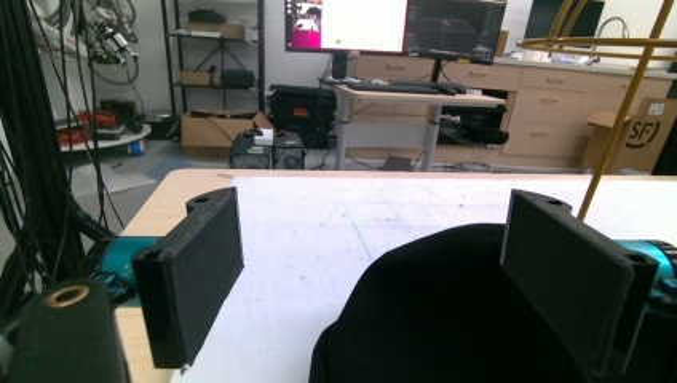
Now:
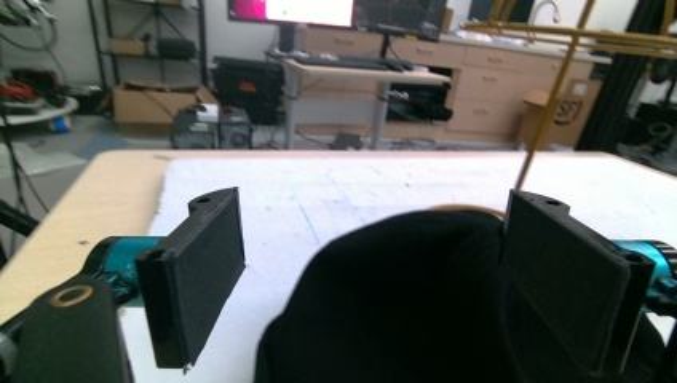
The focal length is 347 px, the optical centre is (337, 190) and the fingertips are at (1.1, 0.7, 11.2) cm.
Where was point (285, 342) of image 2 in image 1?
[339, 349]
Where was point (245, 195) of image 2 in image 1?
[298, 211]
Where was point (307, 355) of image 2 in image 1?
[362, 364]
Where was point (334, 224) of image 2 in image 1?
[386, 241]
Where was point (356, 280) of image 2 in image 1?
[412, 291]
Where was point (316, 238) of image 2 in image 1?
[369, 254]
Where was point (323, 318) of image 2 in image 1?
[378, 328]
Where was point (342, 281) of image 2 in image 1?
[398, 292]
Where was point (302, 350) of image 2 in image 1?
[357, 359]
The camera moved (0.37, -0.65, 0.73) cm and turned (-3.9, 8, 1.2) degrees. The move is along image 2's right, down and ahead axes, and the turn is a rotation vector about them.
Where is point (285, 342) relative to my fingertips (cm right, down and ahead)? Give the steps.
In image 1: (339, 349)
Lens distortion: small
Corrected for the turn = (339, 349) rotated by (3.9, -8, -1.2) degrees = (294, 323)
Parallax in y = 323 - 342 = -19 px
Pixels from centre = 323 - 190 = 133 px
Depth = (focal length · move down - pixels from centre · move ahead) / parallax = (347 · (-0.65) - 133 · 0.73) / (-19) = (-225.55 - 97.09) / (-19) = -322.64 / (-19) = 17.0 cm
Right of the camera = (x - centre x) · depth / focal length = (285 - 337) · 17.0 / 347 = -2.5 cm
Down from the camera = (y - centre y) · depth / focal length = (342 - 190) · 17.0 / 347 = 7.4 cm
From the fingertips = (right, down, depth) - fingertips = (-2.5, 7.4, 17.0) - (1.1, 0.7, 11.2) = (-3.6, 6.7, 5.8) cm
Between the fingers? no
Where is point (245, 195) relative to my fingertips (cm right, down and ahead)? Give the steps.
In image 1: (298, 211)
Lens distortion: small
Corrected for the turn = (298, 211) rotated by (3.9, -8, -1.2) degrees = (248, 189)
Parallax in y = 189 - 195 = -6 px, too small to triangulate
Estimated depth ≈ 36.0 cm
Right of the camera = (x - centre x) · depth / focal length = (245 - 337) · 36.0 / 347 = -9.5 cm
Down from the camera = (y - centre y) · depth / focal length = (195 - 190) · 36.0 / 347 = 0.5 cm
From the fingertips = (right, down, depth) - fingertips = (-9.5, 0.5, 36.0) - (1.1, 0.7, 11.2) = (-10.6, -0.2, 24.8) cm
Between the fingers? no
